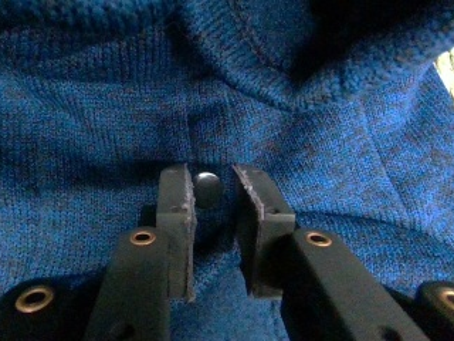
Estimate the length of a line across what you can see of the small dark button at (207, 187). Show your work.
Physical size ~ 1.3 cm
Edges: (207, 172), (207, 208)
Apparent size = 208 - 172 = 36 px
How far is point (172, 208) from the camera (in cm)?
7.8
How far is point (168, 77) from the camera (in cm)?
12.1
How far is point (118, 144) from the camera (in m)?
0.100
